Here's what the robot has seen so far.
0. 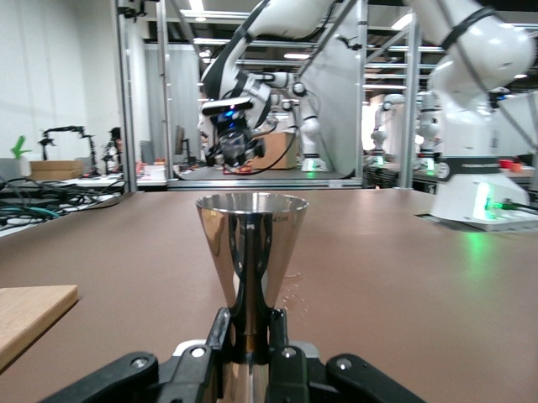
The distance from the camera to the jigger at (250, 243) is 114 millimeters.
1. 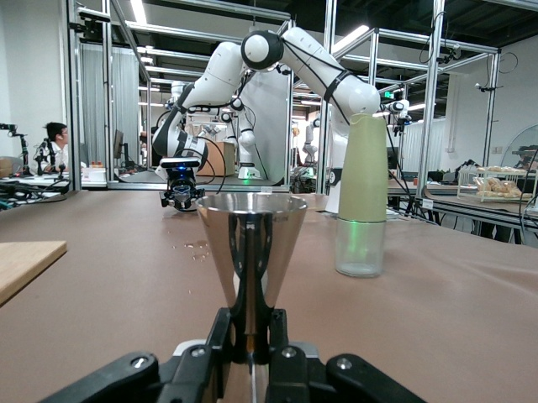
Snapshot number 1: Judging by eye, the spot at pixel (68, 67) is 1391 millimeters from the camera.
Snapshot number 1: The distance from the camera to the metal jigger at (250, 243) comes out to 113 millimeters.
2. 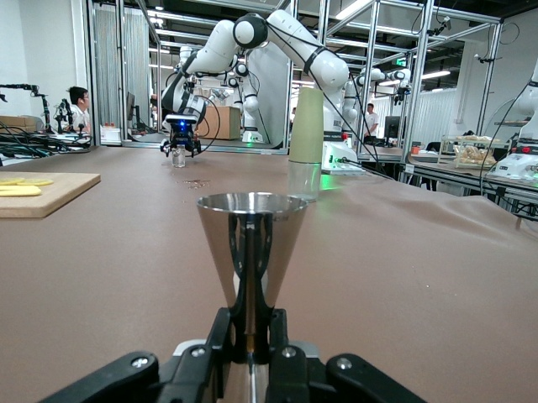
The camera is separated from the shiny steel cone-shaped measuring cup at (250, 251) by 118 millimeters.
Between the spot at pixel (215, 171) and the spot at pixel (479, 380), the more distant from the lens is the spot at pixel (215, 171).
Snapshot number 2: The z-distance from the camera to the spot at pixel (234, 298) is 128 millimeters.
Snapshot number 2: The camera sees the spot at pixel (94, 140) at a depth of 1677 millimeters.
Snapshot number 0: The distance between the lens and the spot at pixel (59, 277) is 442 millimeters.
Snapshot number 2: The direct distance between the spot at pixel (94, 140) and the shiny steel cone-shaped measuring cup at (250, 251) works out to 1842 millimeters.
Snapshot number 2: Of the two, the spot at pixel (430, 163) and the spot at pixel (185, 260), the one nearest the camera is the spot at pixel (185, 260).
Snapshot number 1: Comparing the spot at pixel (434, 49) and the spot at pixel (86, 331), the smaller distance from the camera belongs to the spot at pixel (86, 331).
